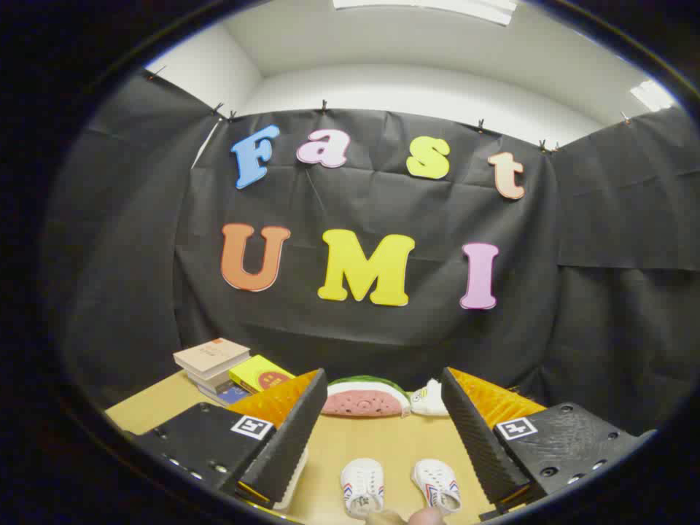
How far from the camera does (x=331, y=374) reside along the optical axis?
86.0 centimetres

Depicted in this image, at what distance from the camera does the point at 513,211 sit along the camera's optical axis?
81.9cm

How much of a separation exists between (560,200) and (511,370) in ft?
3.211

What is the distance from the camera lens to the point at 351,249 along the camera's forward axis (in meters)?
0.915

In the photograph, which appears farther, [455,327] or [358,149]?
[358,149]

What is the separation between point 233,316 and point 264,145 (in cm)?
94.5

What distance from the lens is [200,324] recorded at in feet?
2.992

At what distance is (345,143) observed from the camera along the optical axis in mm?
952

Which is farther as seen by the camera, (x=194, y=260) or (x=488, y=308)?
(x=194, y=260)

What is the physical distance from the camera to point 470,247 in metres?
0.840

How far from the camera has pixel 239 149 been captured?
40.00 inches

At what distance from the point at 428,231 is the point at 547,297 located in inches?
25.54

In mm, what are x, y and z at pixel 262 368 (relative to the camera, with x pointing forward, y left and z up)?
(667, 307, -393)

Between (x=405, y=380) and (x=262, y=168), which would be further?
(x=262, y=168)

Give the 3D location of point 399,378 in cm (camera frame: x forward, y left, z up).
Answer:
(83.2, -18.3, -54.4)

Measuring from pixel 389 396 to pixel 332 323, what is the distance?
1.333 feet

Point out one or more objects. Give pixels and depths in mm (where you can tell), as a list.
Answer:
- yellow box [259,375]: 628 mm
- watermelon-slice cushion [366,397]: 558 mm
- wooden table [365,448]

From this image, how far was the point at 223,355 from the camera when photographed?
67.3 centimetres
